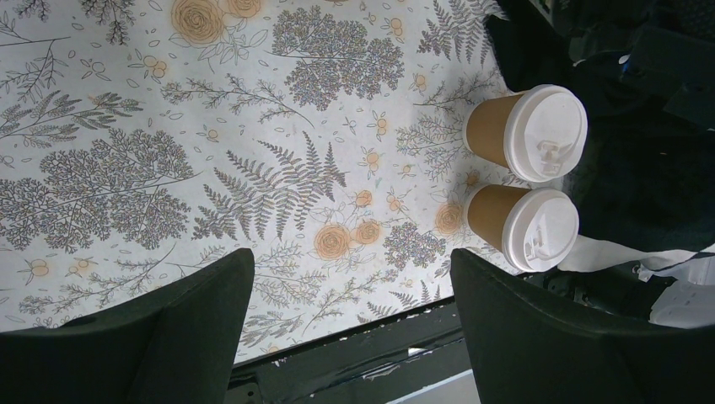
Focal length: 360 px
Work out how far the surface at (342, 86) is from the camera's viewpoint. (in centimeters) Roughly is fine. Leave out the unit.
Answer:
35
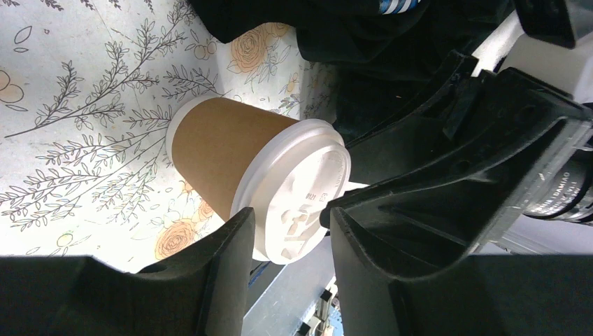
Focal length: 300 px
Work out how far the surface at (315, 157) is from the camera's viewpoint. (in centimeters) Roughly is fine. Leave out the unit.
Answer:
16
